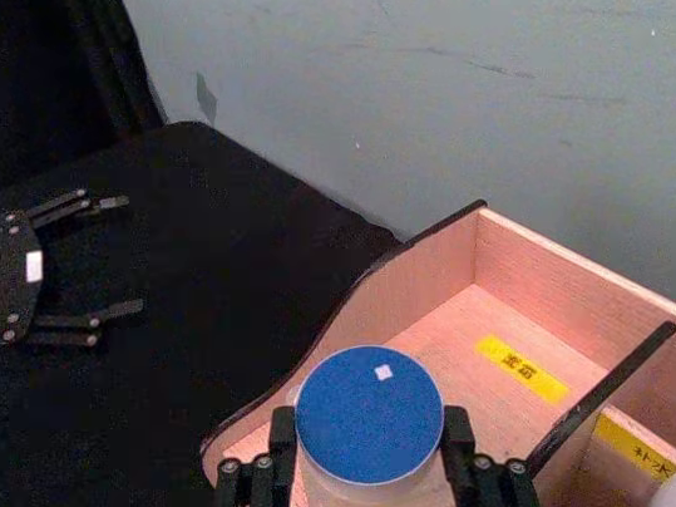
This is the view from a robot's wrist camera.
**Question:** Depth reading at point 117,375, in inches?
**Answer:** 15.3

**Question:** Less than 20 in from the camera: is that where point 211,348 is? Return a boolean.
**Answer:** True

**Question:** If you measured straight from point 633,468 to point 376,123 with a ruler, what would you get, in inches?
**Answer:** 12.9

**Question:** depth of point 496,389
Use inches.
**Answer:** 9.4

